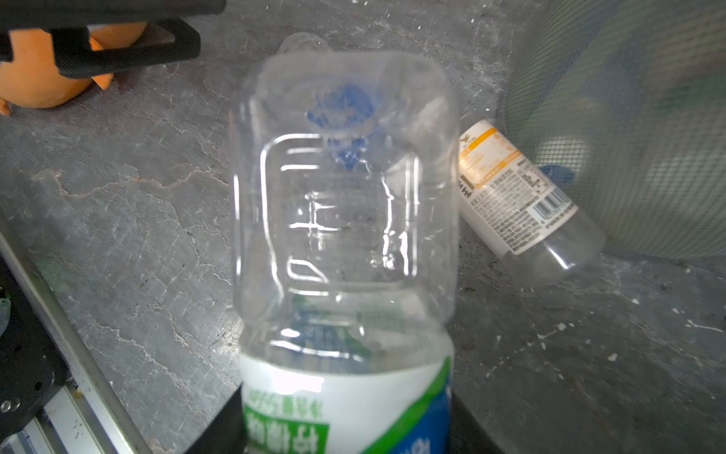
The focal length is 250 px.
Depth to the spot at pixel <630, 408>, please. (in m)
0.179 m
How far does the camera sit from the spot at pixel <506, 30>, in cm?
27.2 cm
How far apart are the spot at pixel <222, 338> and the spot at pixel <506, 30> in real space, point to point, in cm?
40.2 cm
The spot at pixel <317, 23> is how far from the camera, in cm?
30.1 cm
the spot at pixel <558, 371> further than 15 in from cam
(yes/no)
no
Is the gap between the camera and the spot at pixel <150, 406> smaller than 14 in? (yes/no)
yes
